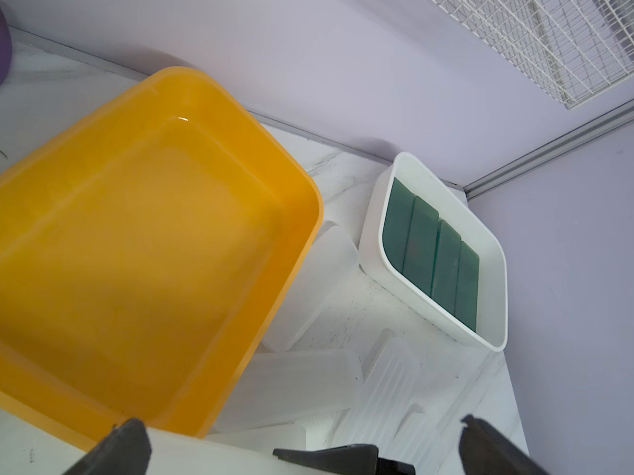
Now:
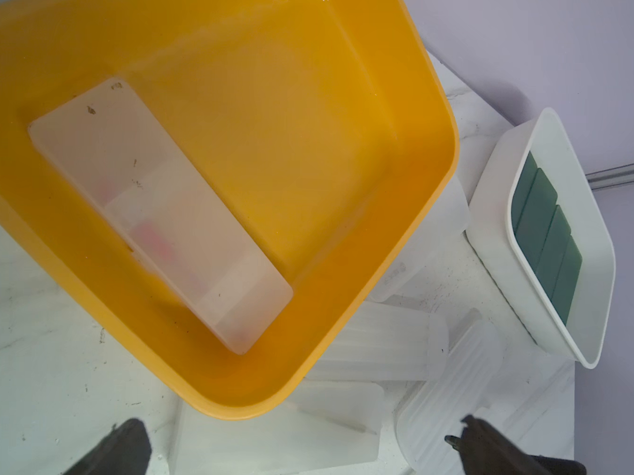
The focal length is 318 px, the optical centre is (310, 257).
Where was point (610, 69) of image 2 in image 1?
[441, 113]
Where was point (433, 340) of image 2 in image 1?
[350, 368]
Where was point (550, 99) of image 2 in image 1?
[410, 140]
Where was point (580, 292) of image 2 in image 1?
[482, 284]
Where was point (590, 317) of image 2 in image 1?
[495, 304]
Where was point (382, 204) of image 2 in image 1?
[270, 271]
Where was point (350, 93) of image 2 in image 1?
[228, 190]
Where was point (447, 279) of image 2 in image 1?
[353, 312]
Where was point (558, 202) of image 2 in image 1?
[440, 217]
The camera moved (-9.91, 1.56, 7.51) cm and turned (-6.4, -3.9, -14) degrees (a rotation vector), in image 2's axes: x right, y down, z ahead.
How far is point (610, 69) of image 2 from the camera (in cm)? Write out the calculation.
In image 1: (441, 113)
Lens distortion: small, but non-square pixels can throw off triangulation
Depth ≈ 45.9 cm
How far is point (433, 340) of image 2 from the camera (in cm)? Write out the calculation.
In image 1: (350, 368)
Lens distortion: small, but non-square pixels can throw off triangulation
Depth ≈ 40.8 cm
